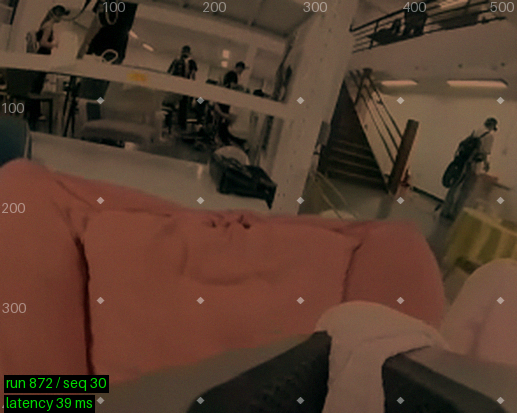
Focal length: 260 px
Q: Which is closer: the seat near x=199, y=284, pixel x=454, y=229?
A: The seat near x=199, y=284.
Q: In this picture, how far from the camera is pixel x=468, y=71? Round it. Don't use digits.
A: Three hundred seventeen centimetres.
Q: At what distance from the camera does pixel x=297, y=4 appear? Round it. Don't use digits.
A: Eighty-one centimetres.
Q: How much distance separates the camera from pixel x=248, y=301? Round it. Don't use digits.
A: Thirty-three centimetres.
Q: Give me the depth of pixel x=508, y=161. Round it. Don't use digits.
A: Two hundred seventy-three centimetres.
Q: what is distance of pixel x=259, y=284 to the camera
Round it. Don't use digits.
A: Thirty-three centimetres.
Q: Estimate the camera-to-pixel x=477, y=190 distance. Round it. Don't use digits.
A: Two hundred ninety-three centimetres.
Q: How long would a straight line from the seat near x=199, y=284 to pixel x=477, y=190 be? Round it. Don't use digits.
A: Four hundred eleven centimetres.
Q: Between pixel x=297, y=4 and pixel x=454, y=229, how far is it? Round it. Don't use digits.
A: One hundred seventy-four centimetres.
